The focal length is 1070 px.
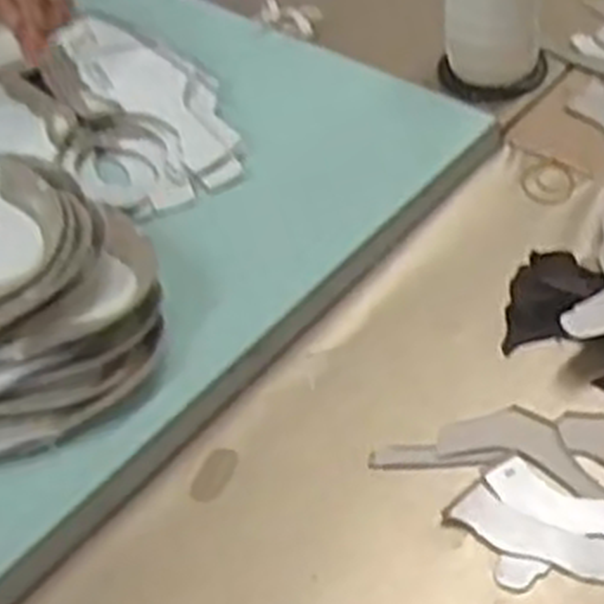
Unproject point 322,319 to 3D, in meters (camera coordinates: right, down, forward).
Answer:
(0.016, 0.014, 0.806)

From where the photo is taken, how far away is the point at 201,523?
70.1 centimetres

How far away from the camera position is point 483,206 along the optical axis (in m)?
0.86

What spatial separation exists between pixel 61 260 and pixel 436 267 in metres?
0.27

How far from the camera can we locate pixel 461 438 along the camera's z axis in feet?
2.33

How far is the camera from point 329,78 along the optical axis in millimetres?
947

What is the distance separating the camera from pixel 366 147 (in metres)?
0.91

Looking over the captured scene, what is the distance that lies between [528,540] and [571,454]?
0.07 m

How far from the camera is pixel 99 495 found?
72.4 centimetres

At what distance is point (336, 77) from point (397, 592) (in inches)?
18.75

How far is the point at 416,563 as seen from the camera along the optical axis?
647 millimetres

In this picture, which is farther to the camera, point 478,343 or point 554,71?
point 554,71

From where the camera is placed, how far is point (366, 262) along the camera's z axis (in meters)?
0.84

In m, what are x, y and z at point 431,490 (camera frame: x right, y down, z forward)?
(0.083, 0.121, 0.682)

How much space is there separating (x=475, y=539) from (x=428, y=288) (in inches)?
8.67

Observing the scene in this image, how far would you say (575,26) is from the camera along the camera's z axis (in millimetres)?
1013

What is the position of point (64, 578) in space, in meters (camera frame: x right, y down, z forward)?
(-0.148, 0.175, 0.688)

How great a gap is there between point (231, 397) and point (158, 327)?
0.07 m

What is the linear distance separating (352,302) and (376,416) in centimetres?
10.9
